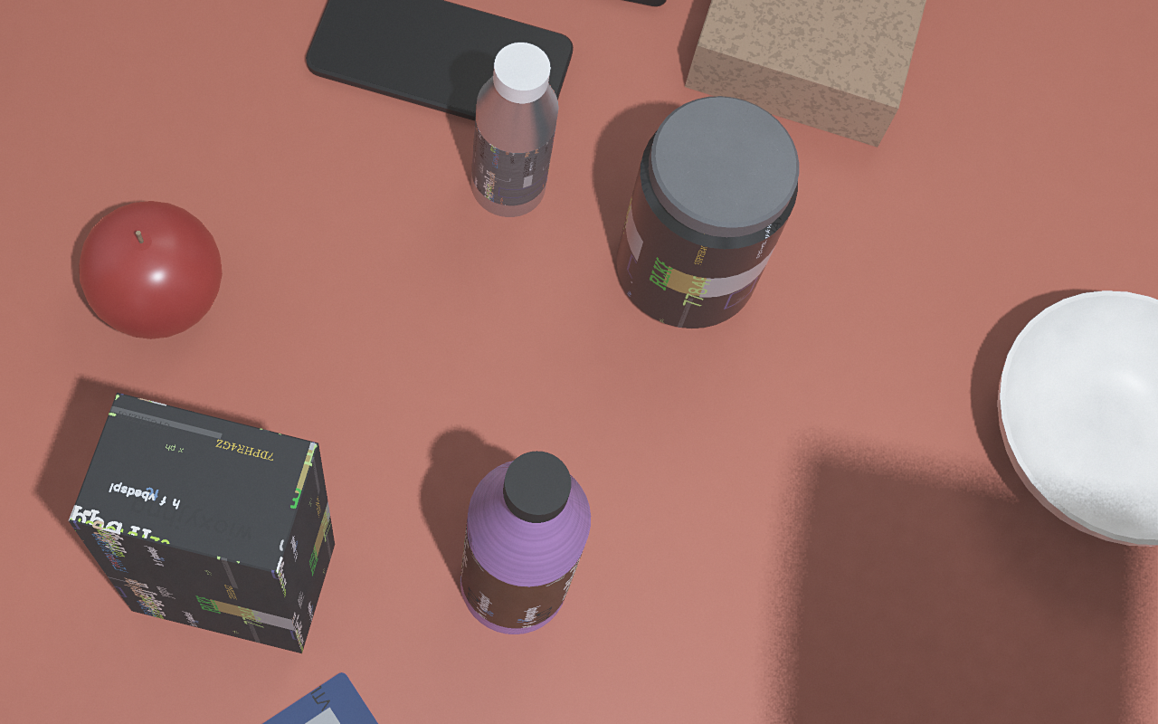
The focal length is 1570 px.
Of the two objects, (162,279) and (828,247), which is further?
(828,247)

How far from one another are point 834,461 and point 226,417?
349mm

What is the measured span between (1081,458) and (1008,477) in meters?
0.046

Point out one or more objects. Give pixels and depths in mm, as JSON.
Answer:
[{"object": "phone", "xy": [423, 50], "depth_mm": 979}, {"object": "bottle", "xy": [514, 132], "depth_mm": 862}]

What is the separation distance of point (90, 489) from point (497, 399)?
0.276m

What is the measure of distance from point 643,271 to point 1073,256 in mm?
286

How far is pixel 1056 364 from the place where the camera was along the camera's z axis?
93.5cm

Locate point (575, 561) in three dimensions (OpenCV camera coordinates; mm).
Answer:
(-2, 96, 758)

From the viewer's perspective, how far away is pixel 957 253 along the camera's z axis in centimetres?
97.1

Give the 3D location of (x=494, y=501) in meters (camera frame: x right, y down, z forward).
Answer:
(-0.039, 0.065, 0.728)

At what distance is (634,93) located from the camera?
99.2 cm

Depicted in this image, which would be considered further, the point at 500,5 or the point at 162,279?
the point at 500,5

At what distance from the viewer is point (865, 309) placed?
95.0cm

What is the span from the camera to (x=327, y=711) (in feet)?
2.715

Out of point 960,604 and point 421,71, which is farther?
point 421,71

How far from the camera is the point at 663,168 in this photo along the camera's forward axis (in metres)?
0.822

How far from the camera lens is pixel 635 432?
2.971 ft

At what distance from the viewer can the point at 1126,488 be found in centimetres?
91.8
